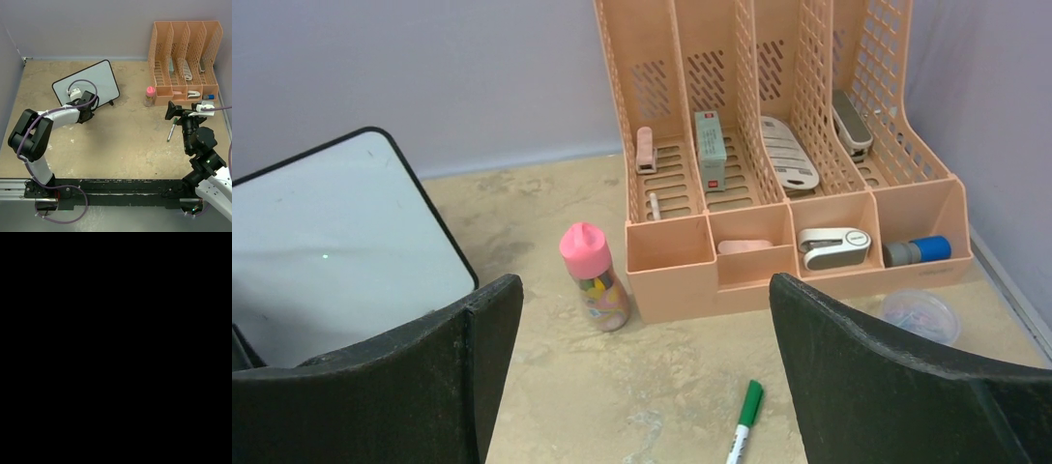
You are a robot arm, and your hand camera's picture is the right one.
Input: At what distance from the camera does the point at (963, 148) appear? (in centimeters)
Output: 50.4cm
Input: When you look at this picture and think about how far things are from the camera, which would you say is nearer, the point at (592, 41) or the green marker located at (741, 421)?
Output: the green marker located at (741, 421)
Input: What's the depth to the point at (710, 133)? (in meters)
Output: 0.555m
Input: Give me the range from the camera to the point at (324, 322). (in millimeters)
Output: 429mm
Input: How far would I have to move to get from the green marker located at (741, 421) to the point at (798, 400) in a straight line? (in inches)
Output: 10.2in
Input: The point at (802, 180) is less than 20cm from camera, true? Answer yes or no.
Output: no
